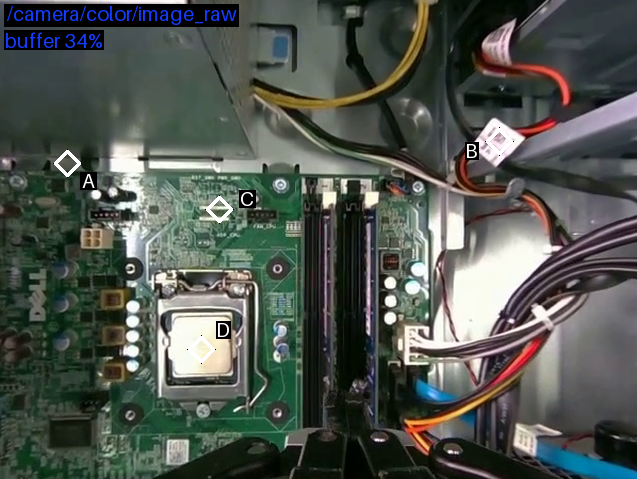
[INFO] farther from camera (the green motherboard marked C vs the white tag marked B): The green motherboard
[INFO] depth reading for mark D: 8.4 in
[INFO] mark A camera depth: 8.8 in
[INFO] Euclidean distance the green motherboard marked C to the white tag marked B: 5.4 in
